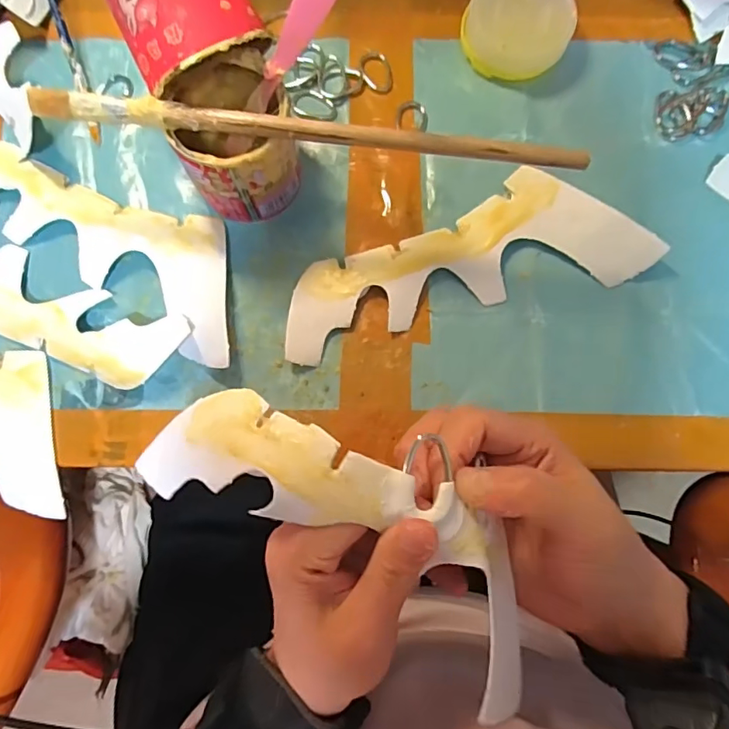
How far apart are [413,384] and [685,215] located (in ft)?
0.653

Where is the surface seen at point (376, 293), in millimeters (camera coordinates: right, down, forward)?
(7, -43, 313)

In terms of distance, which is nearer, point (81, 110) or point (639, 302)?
point (81, 110)

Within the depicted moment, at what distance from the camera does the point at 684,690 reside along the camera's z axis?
0.204 m

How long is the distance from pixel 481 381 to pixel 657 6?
285mm

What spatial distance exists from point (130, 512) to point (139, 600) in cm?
7.6

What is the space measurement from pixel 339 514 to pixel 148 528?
327mm

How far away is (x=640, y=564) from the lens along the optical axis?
22.2 centimetres

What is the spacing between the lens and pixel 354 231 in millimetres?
320

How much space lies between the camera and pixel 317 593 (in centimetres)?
21.2

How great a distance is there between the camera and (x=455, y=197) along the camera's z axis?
328 mm

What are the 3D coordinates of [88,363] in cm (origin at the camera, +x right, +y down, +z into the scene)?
(-15.9, -0.1, 29.9)

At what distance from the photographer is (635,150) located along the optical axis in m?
0.332

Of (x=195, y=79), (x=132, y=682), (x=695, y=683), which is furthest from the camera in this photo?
(x=132, y=682)

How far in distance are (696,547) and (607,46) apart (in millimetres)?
357

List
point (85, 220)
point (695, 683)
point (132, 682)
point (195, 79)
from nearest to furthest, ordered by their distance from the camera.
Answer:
point (695, 683) → point (195, 79) → point (85, 220) → point (132, 682)

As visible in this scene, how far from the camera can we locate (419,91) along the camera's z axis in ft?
1.098

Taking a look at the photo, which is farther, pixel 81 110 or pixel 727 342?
pixel 727 342

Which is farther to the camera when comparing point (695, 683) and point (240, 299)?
point (240, 299)

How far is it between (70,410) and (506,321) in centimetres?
26.4

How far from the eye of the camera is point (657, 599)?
0.741 ft

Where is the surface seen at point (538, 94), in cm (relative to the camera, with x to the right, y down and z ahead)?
(11.2, -17.3, 33.4)

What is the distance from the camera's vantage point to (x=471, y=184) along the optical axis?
33.0 centimetres
